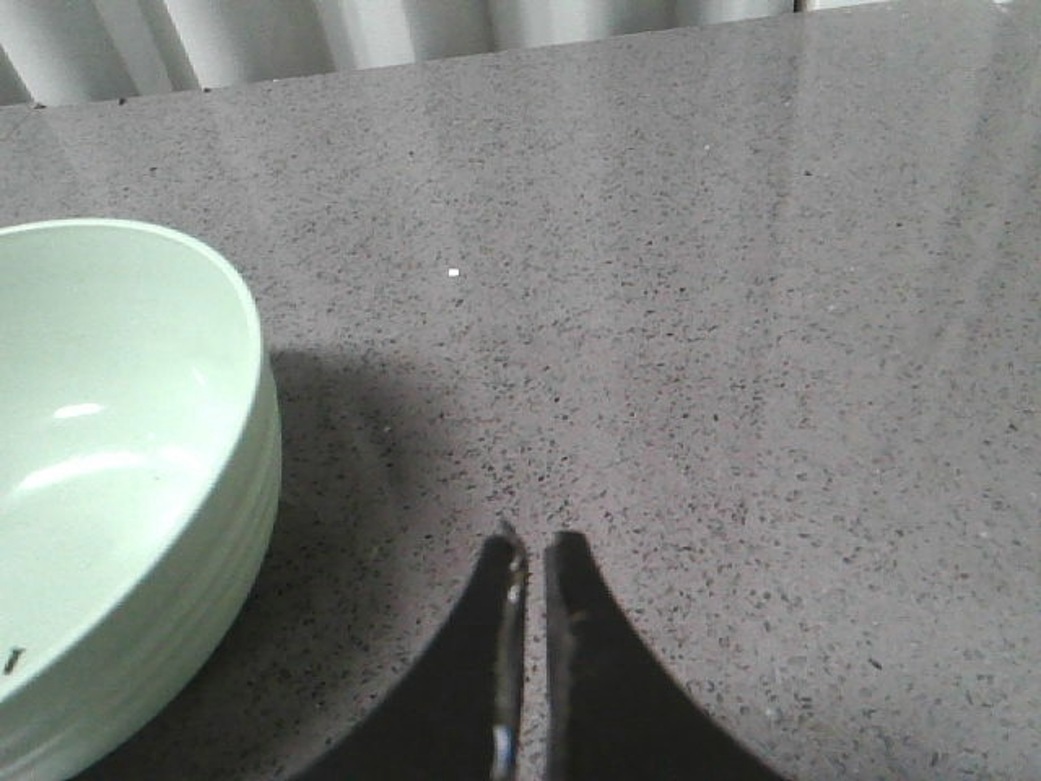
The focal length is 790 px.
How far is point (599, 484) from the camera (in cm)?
29.0
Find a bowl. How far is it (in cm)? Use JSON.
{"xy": [142, 451], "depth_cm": 30.8}
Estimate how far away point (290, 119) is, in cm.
52.7
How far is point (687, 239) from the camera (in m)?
0.38
